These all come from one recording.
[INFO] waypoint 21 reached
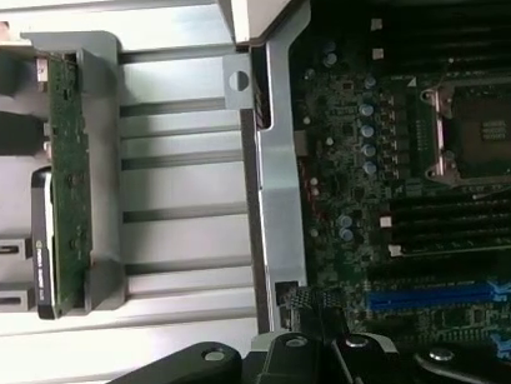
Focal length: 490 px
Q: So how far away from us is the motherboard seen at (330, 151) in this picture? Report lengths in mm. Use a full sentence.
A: The camera sees the motherboard seen at (330, 151) at a depth of 348 millimeters.
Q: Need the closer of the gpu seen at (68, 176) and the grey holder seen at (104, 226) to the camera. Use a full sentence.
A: Between the gpu seen at (68, 176) and the grey holder seen at (104, 226), the one that comes first in depth is the gpu.
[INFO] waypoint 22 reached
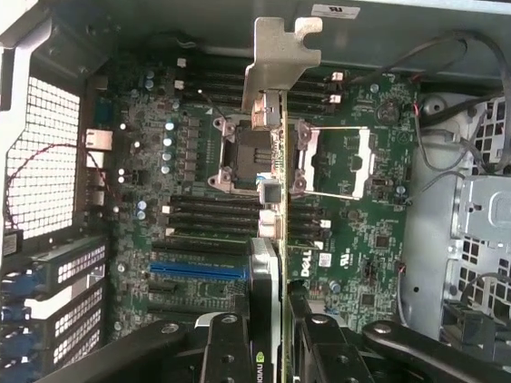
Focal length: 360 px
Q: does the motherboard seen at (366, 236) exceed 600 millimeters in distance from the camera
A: No
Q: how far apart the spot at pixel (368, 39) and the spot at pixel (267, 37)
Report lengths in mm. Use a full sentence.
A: A straight line from the spot at pixel (368, 39) to the spot at pixel (267, 37) would be 179 millimeters long.
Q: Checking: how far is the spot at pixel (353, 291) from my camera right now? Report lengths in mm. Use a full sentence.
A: The distance between the camera and the spot at pixel (353, 291) comes out to 354 millimeters.
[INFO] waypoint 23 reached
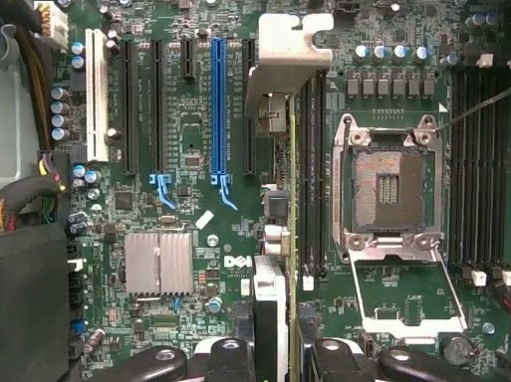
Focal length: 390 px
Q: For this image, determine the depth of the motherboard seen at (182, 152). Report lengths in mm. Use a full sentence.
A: The motherboard seen at (182, 152) appears at a camera distance of 271 millimeters.
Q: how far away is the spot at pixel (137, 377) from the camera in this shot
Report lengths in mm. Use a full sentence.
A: The spot at pixel (137, 377) sits 89 millimeters from the camera.
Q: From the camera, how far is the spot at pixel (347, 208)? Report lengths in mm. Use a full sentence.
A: Relative to the camera, the spot at pixel (347, 208) sits at a depth of 273 millimeters.
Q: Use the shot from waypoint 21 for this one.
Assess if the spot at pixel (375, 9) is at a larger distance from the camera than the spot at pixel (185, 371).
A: Yes
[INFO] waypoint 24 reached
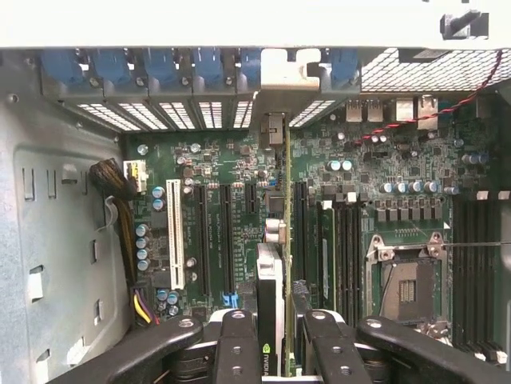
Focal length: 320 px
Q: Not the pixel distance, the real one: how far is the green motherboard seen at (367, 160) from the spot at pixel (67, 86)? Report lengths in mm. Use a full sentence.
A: The distance separating the green motherboard seen at (367, 160) and the spot at pixel (67, 86) is roughly 223 millimeters.
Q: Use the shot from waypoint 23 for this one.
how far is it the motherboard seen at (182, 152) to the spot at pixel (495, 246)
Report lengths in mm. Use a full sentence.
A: The Euclidean distance from the motherboard seen at (182, 152) to the spot at pixel (495, 246) measures 227 millimeters.
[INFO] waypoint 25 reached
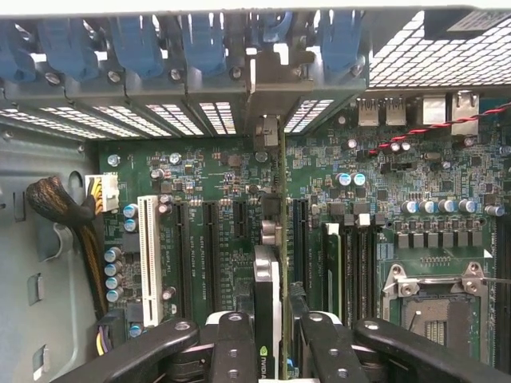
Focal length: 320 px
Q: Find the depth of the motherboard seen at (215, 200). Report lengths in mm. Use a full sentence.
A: Along the camera's viewing axis, the motherboard seen at (215, 200) is 216 millimeters out.
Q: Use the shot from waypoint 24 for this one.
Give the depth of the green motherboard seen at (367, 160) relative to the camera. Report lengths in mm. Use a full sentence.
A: The distance between the lens and the green motherboard seen at (367, 160) is 269 millimeters.
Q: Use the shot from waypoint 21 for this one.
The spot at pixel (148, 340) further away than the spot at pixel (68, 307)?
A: Yes
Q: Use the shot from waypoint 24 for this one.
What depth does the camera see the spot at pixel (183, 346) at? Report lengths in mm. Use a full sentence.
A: The distance between the lens and the spot at pixel (183, 346) is 92 millimeters.
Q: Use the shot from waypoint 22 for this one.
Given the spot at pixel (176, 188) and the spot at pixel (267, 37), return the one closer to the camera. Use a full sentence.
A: Depth-wise, of the spot at pixel (176, 188) and the spot at pixel (267, 37), the nearer is the spot at pixel (267, 37).
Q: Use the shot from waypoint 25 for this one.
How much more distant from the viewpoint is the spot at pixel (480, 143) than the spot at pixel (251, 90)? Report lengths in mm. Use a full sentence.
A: From the viewpoint, the spot at pixel (480, 143) is farther than the spot at pixel (251, 90) by approximately 112 millimeters.
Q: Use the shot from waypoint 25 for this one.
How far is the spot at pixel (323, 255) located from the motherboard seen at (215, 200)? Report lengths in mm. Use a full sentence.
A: From the spot at pixel (323, 255) to the motherboard seen at (215, 200) it is 84 millimeters.
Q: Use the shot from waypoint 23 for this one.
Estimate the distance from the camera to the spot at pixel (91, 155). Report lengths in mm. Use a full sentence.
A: The spot at pixel (91, 155) is at a depth of 255 millimeters.
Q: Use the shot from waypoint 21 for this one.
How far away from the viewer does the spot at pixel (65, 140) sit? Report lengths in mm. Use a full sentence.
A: By my estimate, the spot at pixel (65, 140) is 310 millimeters from the camera.
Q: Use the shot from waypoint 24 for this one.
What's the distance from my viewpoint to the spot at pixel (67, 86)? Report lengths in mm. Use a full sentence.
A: The spot at pixel (67, 86) has a depth from the camera of 141 millimeters.
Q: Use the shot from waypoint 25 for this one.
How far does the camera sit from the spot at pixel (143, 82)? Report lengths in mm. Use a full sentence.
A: The distance between the lens and the spot at pixel (143, 82) is 105 millimeters.
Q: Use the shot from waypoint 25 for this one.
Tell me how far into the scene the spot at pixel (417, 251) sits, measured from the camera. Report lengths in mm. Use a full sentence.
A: The photo places the spot at pixel (417, 251) at a depth of 221 millimeters.
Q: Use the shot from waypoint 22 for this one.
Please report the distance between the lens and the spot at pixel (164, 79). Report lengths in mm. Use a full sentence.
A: In camera coordinates, the spot at pixel (164, 79) has a depth of 339 millimeters.
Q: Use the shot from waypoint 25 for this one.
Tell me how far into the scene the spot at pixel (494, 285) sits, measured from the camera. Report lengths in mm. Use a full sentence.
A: The spot at pixel (494, 285) is at a depth of 223 millimeters.
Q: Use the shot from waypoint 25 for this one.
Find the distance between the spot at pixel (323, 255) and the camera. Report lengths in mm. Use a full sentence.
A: Seen from the camera, the spot at pixel (323, 255) lies at a depth of 218 millimeters.
